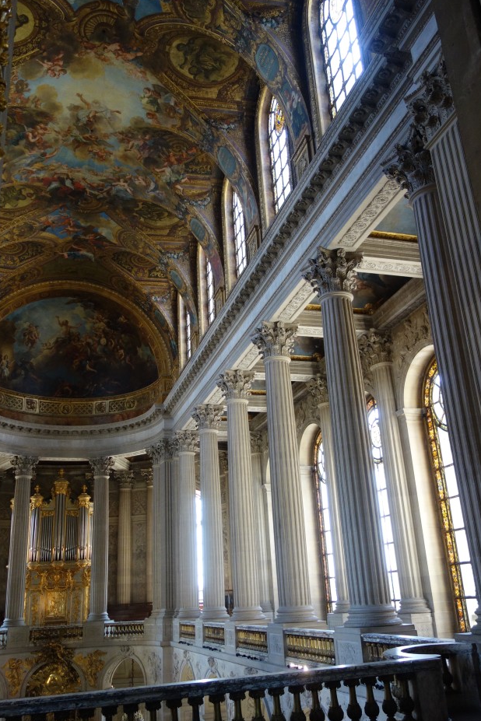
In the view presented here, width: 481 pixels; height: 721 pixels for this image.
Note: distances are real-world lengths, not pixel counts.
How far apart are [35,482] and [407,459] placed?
1924 cm

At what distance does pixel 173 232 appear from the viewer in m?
23.0

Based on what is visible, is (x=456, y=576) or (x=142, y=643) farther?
(x=142, y=643)

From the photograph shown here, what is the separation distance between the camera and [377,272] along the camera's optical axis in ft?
45.4

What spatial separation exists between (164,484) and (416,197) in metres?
18.3

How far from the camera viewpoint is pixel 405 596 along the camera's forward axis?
15158 millimetres

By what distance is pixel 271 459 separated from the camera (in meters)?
14.9

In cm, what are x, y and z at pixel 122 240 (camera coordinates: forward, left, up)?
(2441, 430, 438)

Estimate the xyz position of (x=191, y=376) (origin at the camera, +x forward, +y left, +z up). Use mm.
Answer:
(22325, 1626, -547)

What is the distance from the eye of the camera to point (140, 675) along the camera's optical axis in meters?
28.0

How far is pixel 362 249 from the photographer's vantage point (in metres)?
13.3

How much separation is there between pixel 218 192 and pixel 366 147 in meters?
9.77

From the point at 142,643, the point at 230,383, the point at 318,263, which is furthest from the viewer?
the point at 142,643

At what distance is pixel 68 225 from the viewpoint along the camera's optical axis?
23.8 m

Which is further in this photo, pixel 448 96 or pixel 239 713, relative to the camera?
pixel 448 96

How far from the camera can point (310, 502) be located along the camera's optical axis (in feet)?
73.7

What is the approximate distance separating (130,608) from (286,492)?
1714 centimetres

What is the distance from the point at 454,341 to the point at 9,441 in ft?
72.8

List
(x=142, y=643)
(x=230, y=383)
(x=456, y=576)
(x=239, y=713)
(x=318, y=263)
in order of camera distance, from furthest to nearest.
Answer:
1. (x=142, y=643)
2. (x=230, y=383)
3. (x=456, y=576)
4. (x=318, y=263)
5. (x=239, y=713)

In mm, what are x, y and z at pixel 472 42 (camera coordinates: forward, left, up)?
(4361, -1521, 2083)

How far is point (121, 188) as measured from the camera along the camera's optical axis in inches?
851

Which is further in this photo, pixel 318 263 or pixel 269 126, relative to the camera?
pixel 269 126

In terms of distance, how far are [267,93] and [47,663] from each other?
2076 centimetres
